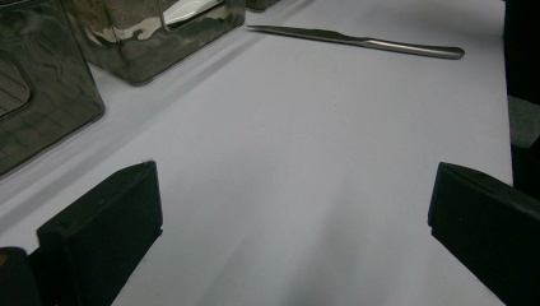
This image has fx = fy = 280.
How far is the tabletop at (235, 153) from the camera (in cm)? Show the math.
True size ≈ 31.6 cm
Edge pixels: (45, 153), (510, 153)
Apparent size = 510 − 45 = 465 px
Depth = focal length × true size ÷ apparent size = 280 × 31.6 ÷ 465 = 19.0 cm
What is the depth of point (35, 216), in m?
0.140
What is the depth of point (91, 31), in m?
0.191
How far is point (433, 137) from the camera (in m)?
0.208
